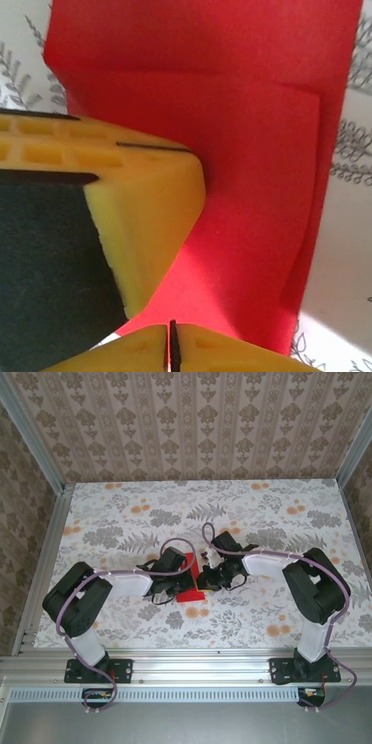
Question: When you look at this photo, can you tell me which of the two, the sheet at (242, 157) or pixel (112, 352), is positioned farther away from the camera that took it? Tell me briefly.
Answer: Farther: the sheet at (242, 157)

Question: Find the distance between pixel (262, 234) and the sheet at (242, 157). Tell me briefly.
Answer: The distance is about 2.1 centimeters.

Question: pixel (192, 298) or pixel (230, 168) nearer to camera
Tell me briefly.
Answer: Pixel (230, 168) is the nearer one.

